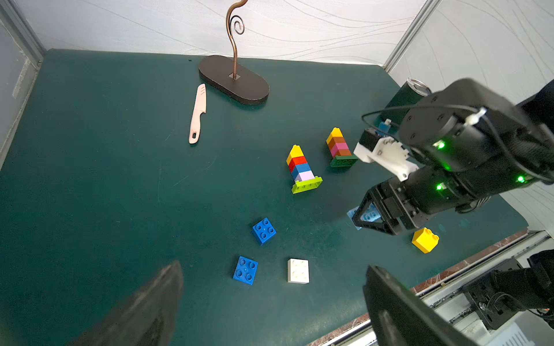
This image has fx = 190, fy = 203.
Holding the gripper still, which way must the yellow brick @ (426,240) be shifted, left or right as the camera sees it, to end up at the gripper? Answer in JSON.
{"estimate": "left"}
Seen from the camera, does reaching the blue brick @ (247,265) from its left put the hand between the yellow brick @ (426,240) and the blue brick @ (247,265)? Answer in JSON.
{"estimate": "no"}
